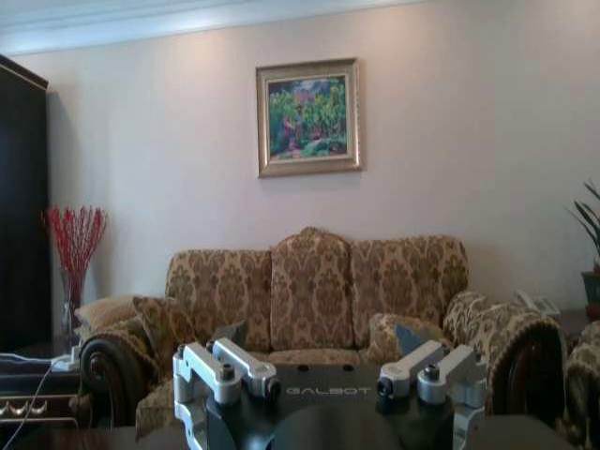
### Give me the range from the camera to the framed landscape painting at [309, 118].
2.33m

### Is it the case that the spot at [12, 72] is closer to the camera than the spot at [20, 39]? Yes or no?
Yes

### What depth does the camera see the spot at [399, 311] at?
1.88m

